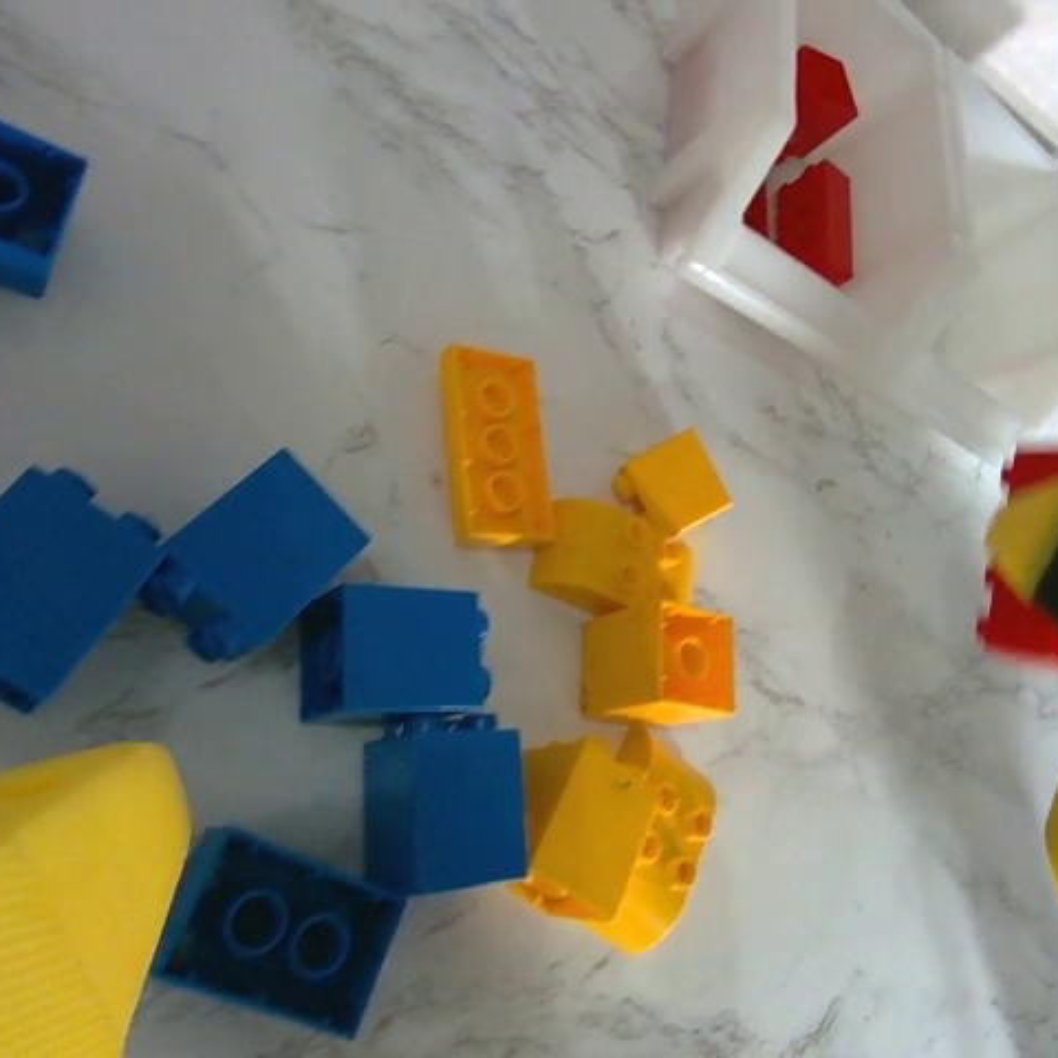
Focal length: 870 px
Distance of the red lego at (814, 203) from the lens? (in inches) 16.1 in
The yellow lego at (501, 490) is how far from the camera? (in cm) 27.6 cm
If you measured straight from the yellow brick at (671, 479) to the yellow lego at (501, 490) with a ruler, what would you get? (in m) 0.065 m
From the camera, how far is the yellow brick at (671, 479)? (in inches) 12.1 in
